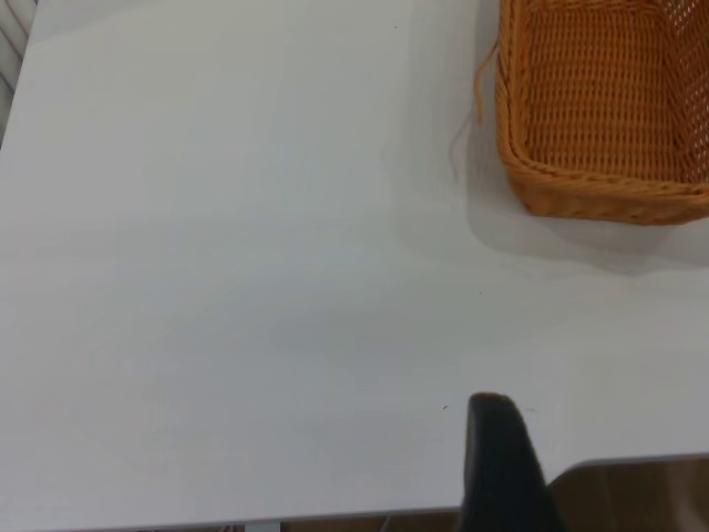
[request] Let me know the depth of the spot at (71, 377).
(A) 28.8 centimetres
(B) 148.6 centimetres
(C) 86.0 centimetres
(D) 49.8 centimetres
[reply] (D) 49.8 centimetres
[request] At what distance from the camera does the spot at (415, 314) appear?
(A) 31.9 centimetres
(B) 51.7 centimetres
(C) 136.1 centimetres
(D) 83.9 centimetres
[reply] (B) 51.7 centimetres
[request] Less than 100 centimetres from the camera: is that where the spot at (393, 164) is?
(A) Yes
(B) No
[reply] (A) Yes
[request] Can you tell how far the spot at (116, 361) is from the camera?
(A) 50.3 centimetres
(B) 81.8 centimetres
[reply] (A) 50.3 centimetres
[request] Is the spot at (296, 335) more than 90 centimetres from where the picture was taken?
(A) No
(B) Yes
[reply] (A) No
